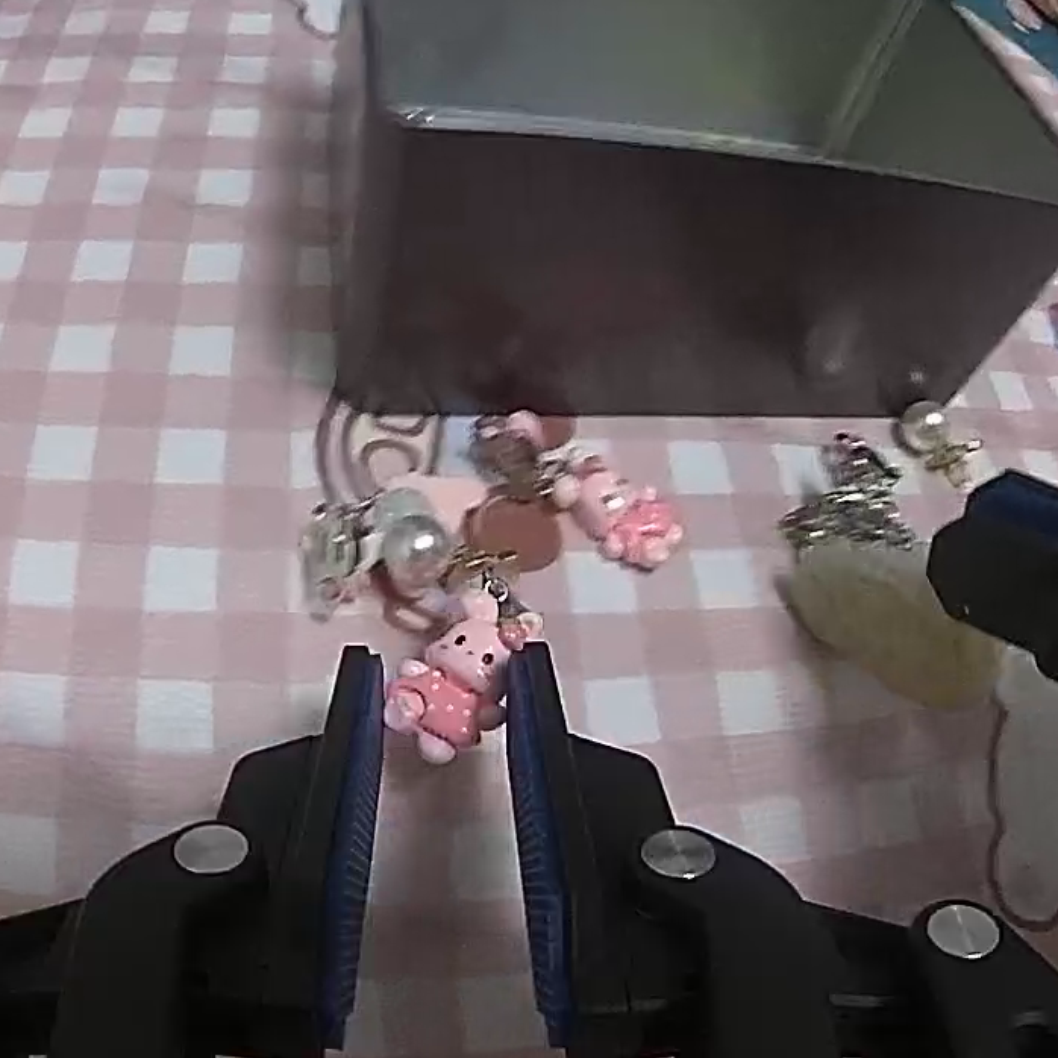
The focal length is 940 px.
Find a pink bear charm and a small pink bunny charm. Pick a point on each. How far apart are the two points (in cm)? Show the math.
Pink bear charm: at (637, 528), depth ≈ 16.7 cm
Small pink bunny charm: at (443, 693), depth ≈ 13.0 cm
Difference in the image plane ≈ 4.0 cm
Depth difference = 16.7 - 13.0 = 3.7 cm
Straight-line distance = √(difference in the image plane² + depth difference²) = √(4.0² + 3.7²) = 5.4 cm
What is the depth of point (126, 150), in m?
0.209
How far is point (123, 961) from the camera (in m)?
0.063
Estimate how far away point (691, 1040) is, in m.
0.061
